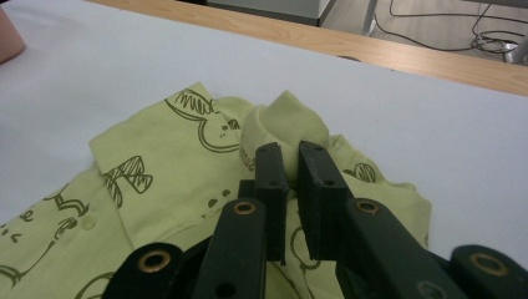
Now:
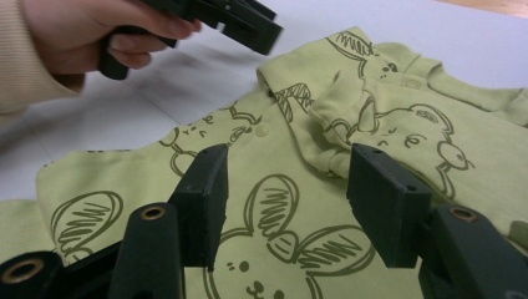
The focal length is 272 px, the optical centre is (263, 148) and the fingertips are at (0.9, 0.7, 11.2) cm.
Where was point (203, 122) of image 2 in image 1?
[20, 221]
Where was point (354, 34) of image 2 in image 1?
[195, 91]
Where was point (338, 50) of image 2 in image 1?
[176, 112]
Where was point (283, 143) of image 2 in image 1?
[113, 234]
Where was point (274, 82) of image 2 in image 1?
[104, 161]
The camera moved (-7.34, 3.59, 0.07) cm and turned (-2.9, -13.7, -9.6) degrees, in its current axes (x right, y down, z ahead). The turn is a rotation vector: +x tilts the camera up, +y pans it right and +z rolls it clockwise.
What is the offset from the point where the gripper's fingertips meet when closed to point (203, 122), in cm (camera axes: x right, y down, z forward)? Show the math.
In image 1: (20, 221)
Lens distortion: small
Corrected for the turn = (20, 221) rotated by (2.9, 13.7, 9.6) degrees = (113, 167)
Shift in x = 113 - 203 = -90 px
Pixels from centre = 113 - 263 = -150 px
Depth = (focal length · move right - pixels from centre · move ahead) / shift = (272 · (-7.34) - (-150) · 0.07) / (-90) = (-1996.48 - (-10.5)) / (-90) = -1985.98 / (-90) = 22.1 cm
Right of the camera = (x - centre x) · depth / focal length = (203 - 263) · 22.1 / 272 = -4.9 cm
Down from the camera = (y - centre y) · depth / focal length = (122 - 148) · 22.1 / 272 = -2.1 cm
From the fingertips = (right, down, depth) - fingertips = (-4.9, -2.1, 22.1) - (0.9, 0.7, 11.2) = (-5.8, -2.8, 10.9) cm
Between the fingers? no
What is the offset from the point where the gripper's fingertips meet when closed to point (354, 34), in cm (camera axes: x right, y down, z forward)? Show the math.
In image 1: (195, 91)
Lens distortion: small
Corrected for the turn = (195, 91) rotated by (2.9, 13.7, 9.6) degrees = (272, 73)
Shift in x = 272 - 354 = -82 px
Pixels from centre = 272 - 263 = 9 px
Depth = (focal length · move right - pixels from centre · move ahead) / shift = (272 · (-7.34) - 9 · 0.07) / (-82) = (-1996.48 - 0.63) / (-82) = -1997.11 / (-82) = 24.4 cm
Right of the camera ≈ 8.2 cm
Down from the camera ≈ -10.4 cm
From the fingertips = (right, down, depth) - fingertips = (8.2, -10.4, 24.4) - (0.9, 0.7, 11.2) = (7.3, -11.1, 13.2) cm
Between the fingers? no
